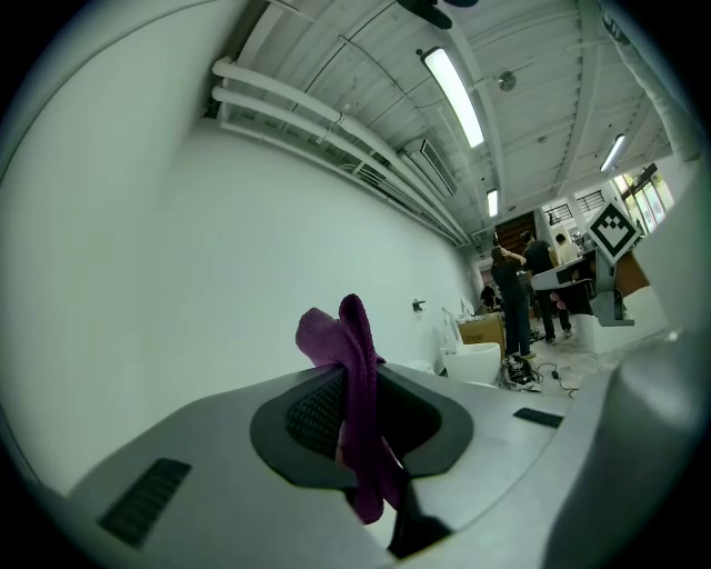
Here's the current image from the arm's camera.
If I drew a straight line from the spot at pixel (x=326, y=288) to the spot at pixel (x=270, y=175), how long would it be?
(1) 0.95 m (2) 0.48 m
1
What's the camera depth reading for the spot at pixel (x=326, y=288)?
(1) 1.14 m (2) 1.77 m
1
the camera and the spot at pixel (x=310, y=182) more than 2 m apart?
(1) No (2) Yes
1
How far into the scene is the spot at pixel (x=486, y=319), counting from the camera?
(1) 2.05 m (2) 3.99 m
1
